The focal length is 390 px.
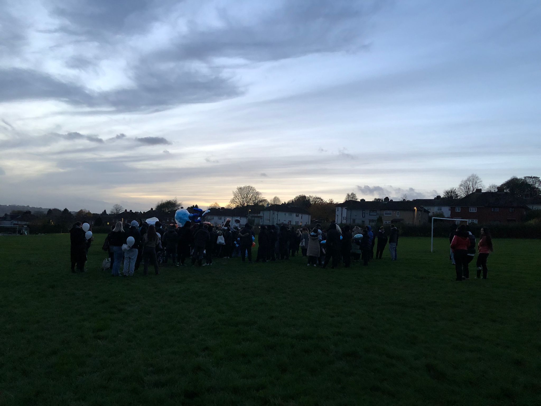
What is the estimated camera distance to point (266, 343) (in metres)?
5.84

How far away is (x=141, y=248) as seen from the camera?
1290 cm

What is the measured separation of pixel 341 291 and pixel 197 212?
35.7ft

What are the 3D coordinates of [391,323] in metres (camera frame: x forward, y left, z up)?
(7.19, -2.26, -2.24)

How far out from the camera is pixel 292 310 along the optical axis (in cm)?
801

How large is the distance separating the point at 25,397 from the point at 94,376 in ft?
2.39

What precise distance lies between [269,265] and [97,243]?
17849 mm

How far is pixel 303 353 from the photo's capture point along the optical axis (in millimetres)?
5527

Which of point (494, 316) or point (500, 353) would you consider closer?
point (500, 353)

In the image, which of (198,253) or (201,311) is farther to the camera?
(198,253)

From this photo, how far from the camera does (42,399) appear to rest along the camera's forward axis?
13.5ft

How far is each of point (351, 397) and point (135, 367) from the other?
2.72 metres

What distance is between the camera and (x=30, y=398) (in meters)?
4.13

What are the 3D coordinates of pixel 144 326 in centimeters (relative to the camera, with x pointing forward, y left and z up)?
(673, 220, -216)

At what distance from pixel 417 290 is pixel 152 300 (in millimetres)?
6982

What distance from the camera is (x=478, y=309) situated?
835 centimetres

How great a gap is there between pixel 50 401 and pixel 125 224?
8.93m

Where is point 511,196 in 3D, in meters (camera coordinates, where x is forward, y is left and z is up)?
(66.56, -41.69, 1.16)

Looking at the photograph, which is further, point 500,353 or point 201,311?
point 201,311

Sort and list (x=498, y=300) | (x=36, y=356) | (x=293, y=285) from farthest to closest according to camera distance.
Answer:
(x=293, y=285) → (x=498, y=300) → (x=36, y=356)

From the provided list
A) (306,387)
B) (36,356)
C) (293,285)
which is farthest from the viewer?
(293,285)

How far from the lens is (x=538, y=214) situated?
52438mm

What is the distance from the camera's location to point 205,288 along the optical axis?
406 inches
